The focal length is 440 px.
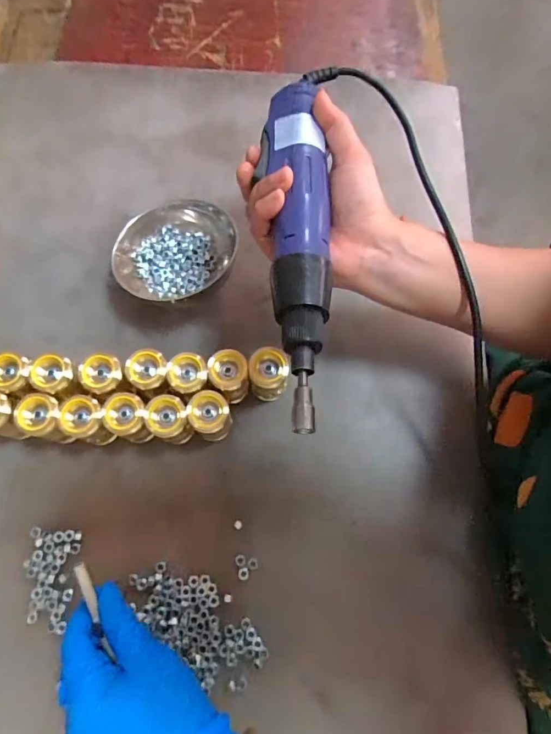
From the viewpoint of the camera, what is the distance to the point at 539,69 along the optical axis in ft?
3.972

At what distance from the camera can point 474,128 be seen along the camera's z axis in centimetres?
117.9

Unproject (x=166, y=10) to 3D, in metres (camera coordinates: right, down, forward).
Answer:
(-0.133, -0.428, 0.502)

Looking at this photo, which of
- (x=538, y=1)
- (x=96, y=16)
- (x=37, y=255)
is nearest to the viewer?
(x=37, y=255)

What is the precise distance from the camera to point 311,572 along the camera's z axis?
36.7 centimetres

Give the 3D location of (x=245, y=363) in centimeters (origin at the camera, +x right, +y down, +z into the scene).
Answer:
(-2.5, -0.4, 34.2)

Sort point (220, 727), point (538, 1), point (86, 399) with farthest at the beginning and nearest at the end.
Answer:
1. point (538, 1)
2. point (86, 399)
3. point (220, 727)

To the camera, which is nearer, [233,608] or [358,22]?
[233,608]

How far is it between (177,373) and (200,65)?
1.254ft

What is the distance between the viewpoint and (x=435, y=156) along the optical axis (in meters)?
0.475

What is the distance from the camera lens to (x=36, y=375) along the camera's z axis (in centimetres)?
32.4

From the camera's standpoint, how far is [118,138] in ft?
1.486

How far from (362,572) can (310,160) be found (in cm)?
31.7

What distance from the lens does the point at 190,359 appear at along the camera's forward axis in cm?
34.3

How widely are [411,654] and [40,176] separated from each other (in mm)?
558

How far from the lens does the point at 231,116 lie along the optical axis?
464 mm

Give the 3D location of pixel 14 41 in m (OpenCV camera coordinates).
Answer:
(-0.338, -0.420, 0.529)

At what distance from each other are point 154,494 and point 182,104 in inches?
16.05

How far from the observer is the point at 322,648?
0.351m

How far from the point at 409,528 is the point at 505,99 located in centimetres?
128.4

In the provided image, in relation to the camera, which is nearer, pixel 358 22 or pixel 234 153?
pixel 234 153

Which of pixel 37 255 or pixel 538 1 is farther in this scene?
pixel 538 1

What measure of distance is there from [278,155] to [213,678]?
380mm
